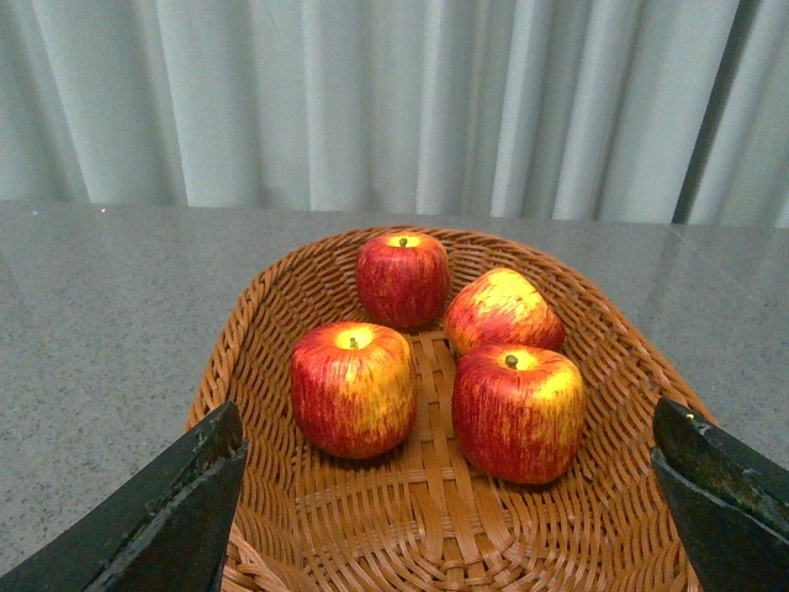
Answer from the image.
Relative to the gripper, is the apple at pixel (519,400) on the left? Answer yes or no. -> no
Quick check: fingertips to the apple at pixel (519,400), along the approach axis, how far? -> 3.7in
